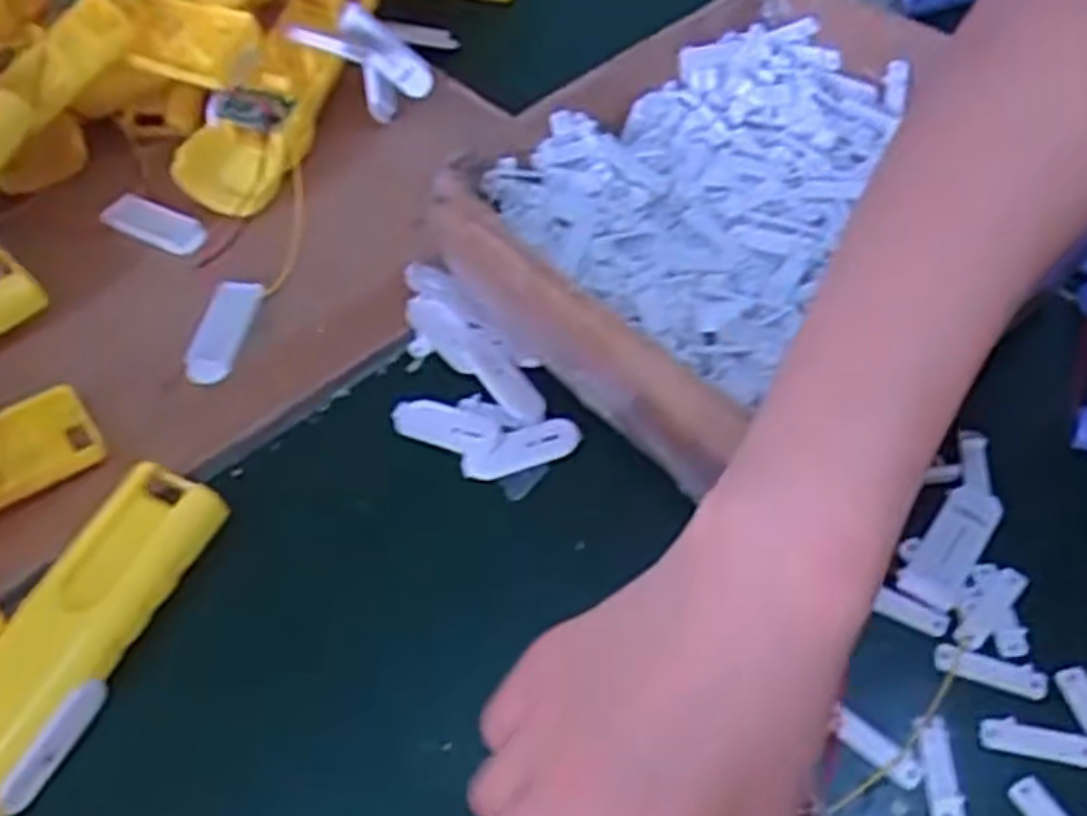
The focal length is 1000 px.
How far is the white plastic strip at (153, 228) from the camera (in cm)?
51.6
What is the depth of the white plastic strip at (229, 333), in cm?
46.0
